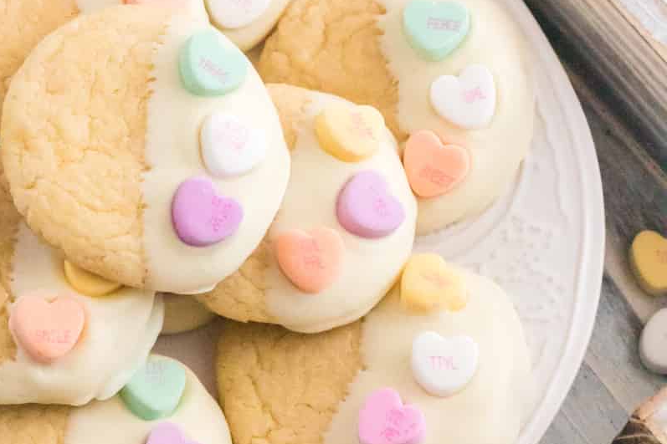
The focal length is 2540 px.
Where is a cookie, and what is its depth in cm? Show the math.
Location: (380, 402)
Edges: (232, 426), (527, 378)
Size in the image = sqrt((527 - 232)^2 + (426 - 378)^2) = 299 px
True size: about 6.8 cm
Depth = focal length * true size / size in the image = 2540 * 6.8 / 299 = 57.8 cm
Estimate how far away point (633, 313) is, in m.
0.633
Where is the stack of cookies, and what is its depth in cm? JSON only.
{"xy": [127, 206], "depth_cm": 54.5}
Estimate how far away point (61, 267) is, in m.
0.560
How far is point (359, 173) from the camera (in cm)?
56.4
